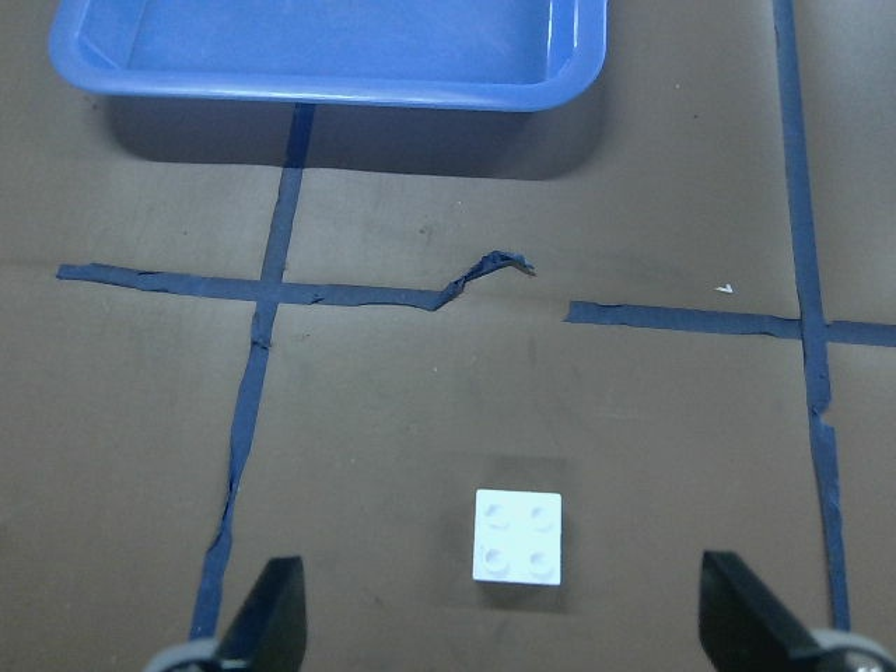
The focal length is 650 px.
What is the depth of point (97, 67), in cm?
30.4
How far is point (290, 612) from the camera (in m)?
0.133
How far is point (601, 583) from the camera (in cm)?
25.0
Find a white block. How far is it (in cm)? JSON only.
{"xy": [518, 531], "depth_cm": 23.9}
